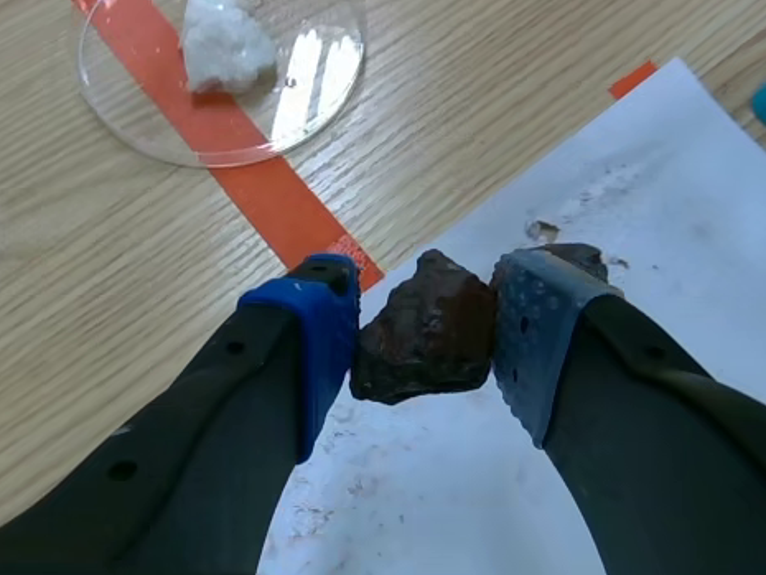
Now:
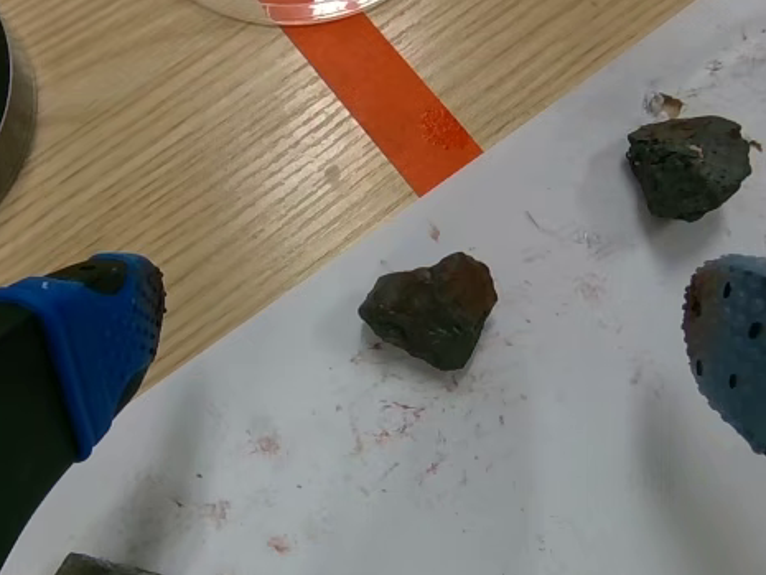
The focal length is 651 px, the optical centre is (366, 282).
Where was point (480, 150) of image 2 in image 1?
[382, 274]
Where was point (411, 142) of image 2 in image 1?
hidden
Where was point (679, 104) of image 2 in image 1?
[555, 230]
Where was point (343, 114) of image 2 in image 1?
[262, 245]
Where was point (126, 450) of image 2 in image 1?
hidden
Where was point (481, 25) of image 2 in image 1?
[383, 164]
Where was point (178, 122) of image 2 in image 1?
[116, 256]
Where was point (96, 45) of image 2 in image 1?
[44, 188]
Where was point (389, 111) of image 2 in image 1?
[302, 242]
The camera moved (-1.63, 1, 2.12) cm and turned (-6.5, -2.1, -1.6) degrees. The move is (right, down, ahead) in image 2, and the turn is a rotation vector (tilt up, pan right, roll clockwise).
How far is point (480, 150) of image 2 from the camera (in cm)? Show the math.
In image 1: (382, 274)
Lens distortion: small
With the camera's turn undone = (382, 274) rotated by (6.5, 2.1, 1.6) degrees = (407, 200)
Disparity in x = 407 - 480 = -73 px
Pixels from centre = 407 - 366 = 41 px
Depth = (focal length · move right - pixels from centre · move ahead) / disparity = (651 · (-1.63) - 41 · 2.12) / (-73) = (-1061.13 - 86.92) / (-73) = -1148.05 / (-73) = 15.7 cm
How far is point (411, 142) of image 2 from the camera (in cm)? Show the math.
In image 1: hidden, so can't triangulate
Estimated depth ≈ 15.8 cm
